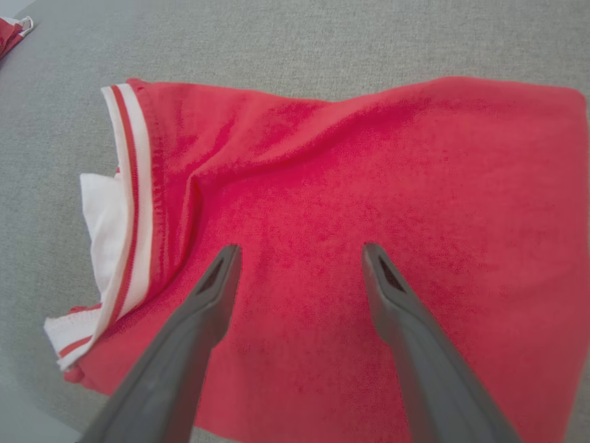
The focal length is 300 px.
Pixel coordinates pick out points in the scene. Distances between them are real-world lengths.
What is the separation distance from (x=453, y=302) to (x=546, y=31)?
162mm

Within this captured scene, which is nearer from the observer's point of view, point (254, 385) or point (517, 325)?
point (517, 325)

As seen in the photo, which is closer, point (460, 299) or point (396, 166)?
point (460, 299)

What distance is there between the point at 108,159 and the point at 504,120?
24.3cm

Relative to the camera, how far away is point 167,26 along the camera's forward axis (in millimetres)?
269

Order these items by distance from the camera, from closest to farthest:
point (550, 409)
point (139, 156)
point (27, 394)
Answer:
1. point (550, 409)
2. point (139, 156)
3. point (27, 394)

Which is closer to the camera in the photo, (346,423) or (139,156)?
(346,423)

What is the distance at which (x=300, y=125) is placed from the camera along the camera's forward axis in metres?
0.15

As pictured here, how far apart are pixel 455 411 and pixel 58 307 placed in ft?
0.78

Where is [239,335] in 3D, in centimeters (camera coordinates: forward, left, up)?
(13.9, 2.6, -5.3)

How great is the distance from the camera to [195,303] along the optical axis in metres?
0.08

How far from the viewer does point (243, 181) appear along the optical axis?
0.523ft

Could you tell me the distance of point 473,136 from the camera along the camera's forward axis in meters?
0.14

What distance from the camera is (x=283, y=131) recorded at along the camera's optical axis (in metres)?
0.15

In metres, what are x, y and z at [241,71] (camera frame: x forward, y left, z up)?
(0.215, 0.036, 0.102)

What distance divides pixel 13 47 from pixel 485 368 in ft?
1.82

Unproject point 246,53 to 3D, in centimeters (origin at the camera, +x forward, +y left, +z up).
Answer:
(22.2, 3.3, 11.8)

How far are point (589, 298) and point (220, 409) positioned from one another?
0.539ft

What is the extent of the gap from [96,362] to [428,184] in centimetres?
18.5

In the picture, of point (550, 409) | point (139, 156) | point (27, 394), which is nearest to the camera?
point (550, 409)

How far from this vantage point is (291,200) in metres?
0.15

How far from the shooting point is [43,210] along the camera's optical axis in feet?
0.75

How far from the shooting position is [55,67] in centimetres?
30.2
